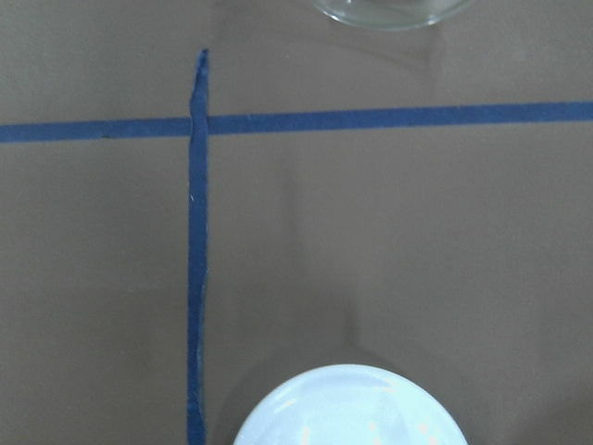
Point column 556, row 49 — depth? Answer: 208 mm
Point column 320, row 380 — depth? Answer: 198 mm
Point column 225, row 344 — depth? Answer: 208 mm
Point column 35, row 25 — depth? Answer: 221 mm
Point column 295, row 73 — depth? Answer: 213 mm
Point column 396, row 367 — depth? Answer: 202 mm
